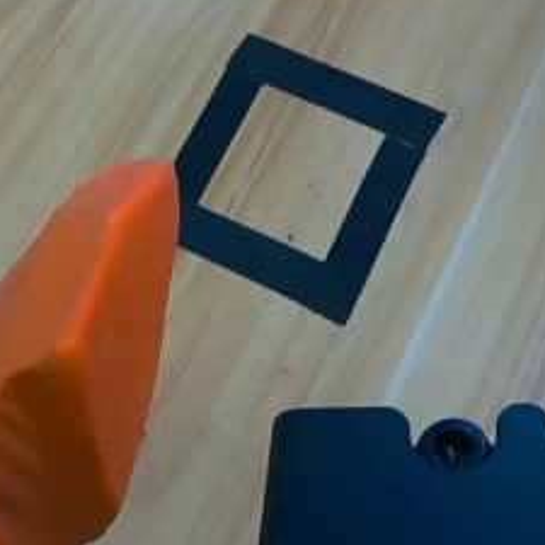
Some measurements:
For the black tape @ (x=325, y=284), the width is 10.0 centimeters.
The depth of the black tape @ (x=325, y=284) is 39.5 centimeters.
